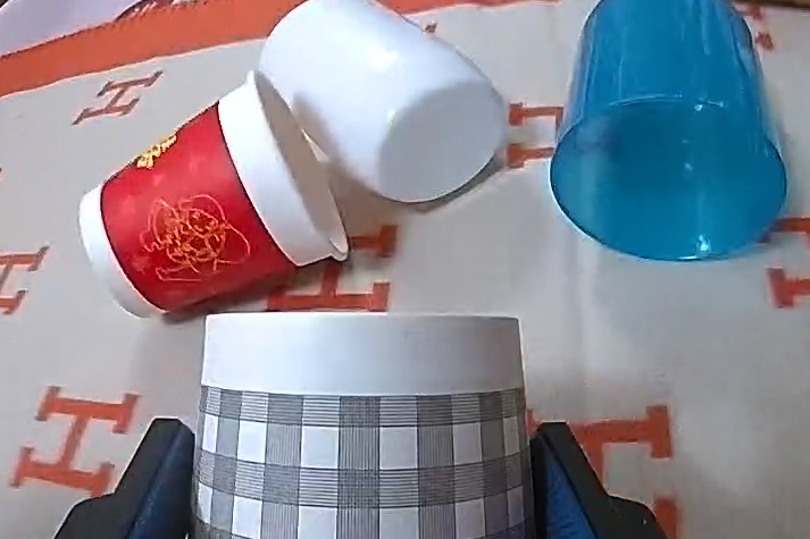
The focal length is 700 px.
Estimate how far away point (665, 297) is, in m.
0.208
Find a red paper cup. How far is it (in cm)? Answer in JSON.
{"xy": [224, 209], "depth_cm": 21.8}
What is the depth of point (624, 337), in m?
0.203
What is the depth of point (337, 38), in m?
0.262
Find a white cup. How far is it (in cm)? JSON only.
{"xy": [394, 106], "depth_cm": 23.2}
